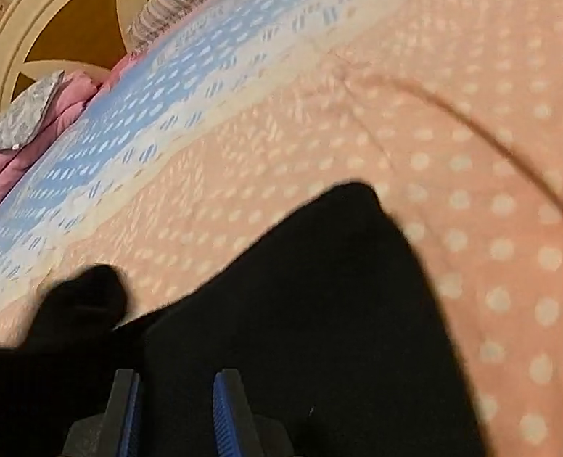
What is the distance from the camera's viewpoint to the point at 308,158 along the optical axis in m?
0.263

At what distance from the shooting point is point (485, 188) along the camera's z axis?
6.82 inches

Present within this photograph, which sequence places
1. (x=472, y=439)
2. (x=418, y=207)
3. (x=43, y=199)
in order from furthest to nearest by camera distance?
(x=43, y=199) → (x=418, y=207) → (x=472, y=439)

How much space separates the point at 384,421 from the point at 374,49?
293 mm

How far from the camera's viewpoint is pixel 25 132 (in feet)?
4.196

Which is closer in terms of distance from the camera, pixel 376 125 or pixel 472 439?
pixel 472 439

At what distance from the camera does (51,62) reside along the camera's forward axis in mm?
1636

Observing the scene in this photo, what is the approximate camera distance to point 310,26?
49.7cm

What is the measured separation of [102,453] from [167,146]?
1.582ft

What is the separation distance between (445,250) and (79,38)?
1.876m

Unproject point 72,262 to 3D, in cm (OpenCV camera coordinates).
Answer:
(-22.5, 3.5, 44.6)

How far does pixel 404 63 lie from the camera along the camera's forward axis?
27.1 centimetres

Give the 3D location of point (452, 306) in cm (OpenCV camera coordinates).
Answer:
(6.3, 2.6, 15.3)

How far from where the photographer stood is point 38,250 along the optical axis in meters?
0.587

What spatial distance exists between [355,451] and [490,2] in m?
0.302

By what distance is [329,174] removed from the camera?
237mm

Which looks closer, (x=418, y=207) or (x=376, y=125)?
(x=418, y=207)

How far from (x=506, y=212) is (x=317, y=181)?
10.6 centimetres

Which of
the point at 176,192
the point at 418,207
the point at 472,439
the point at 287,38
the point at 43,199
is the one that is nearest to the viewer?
the point at 472,439

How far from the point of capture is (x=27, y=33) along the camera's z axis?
1550 mm

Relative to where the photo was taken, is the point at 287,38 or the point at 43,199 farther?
the point at 43,199

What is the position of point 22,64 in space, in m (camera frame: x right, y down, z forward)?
(-1.067, -0.746, 1.606)

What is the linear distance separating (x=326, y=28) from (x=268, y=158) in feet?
0.815
